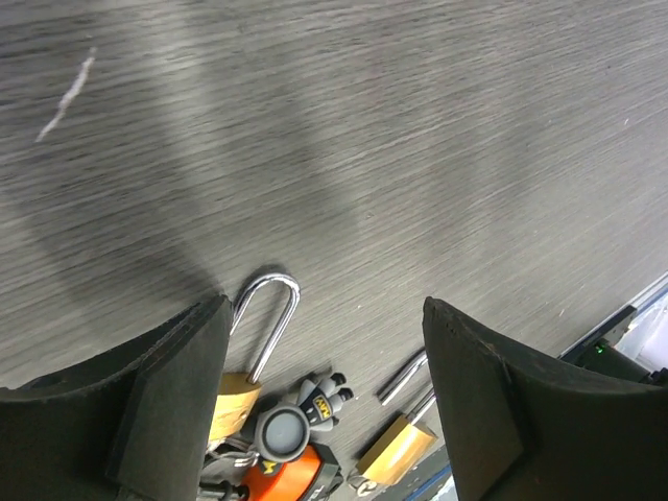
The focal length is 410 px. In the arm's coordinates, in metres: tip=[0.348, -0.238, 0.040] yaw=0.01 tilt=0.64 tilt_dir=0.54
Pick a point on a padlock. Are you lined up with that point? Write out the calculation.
Padlock: pixel (240, 388)
Where the gripper would land if it went straight down: (292, 269)
Error right in the image ≈ -0.031 m
Error up in the image ≈ -0.047 m
Image right, in the arm's axes = (cos(yaw), sin(yaw)) = (cos(0.01), sin(0.01)) = (1.000, 0.010)
Image up, in the arm's axes = (-sin(yaw), cos(yaw)) = (-0.010, 1.000)
Move = error right × image right + error up × image up = -0.031 × (1.000, 0.010) + (-0.047) × (-0.010, 1.000) = (-0.031, -0.047) m
New position = tip + move = (0.348, -0.238) + (-0.031, -0.047) = (0.317, -0.285) m
Length of the move = √((-0.031)² + (-0.047)²) = 0.056 m
Lined up (within 0.02 m)? 0.056 ≥ 0.02, so no
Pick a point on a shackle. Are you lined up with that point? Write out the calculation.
Shackle: pixel (261, 281)
Where the gripper would land if it went straight down: (292, 269)
Error right in the image ≈ -0.015 m
Error up in the image ≈ 0.000 m
Image right, in the arm's axes = (cos(yaw), sin(yaw)) = (cos(0.01), sin(0.01)) = (1.000, 0.010)
Image up, in the arm's axes = (-sin(yaw), cos(yaw)) = (-0.010, 1.000)
Move = error right × image right + error up × image up = -0.015 × (1.000, 0.010) + 0.000 × (-0.010, 1.000) = (-0.015, 0.000) m
New position = tip + move = (0.348, -0.238) + (-0.015, 0.000) = (0.333, -0.238) m
Length of the move = √((-0.015)² + 0.000²) = 0.015 m
Lined up (within 0.02 m)? 0.015 < 0.02, so yes
